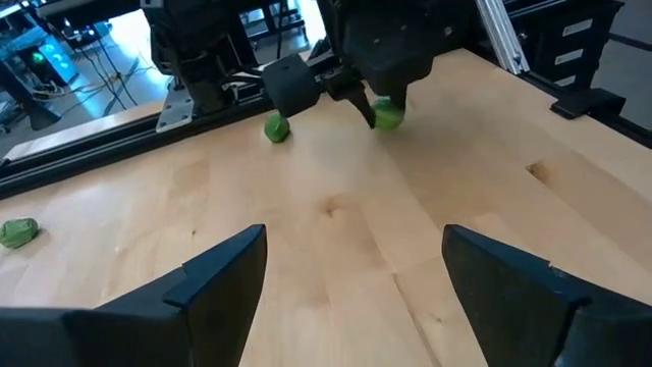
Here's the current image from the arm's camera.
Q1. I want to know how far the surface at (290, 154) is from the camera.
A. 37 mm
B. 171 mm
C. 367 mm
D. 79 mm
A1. C

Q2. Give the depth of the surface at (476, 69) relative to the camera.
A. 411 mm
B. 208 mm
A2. A

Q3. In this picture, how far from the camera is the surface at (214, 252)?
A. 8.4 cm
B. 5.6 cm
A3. A

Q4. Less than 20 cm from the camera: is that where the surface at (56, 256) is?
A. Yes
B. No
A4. B

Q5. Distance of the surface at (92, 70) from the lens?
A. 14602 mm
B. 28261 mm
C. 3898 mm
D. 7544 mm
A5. C

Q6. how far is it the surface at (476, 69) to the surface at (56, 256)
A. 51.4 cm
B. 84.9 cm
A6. A

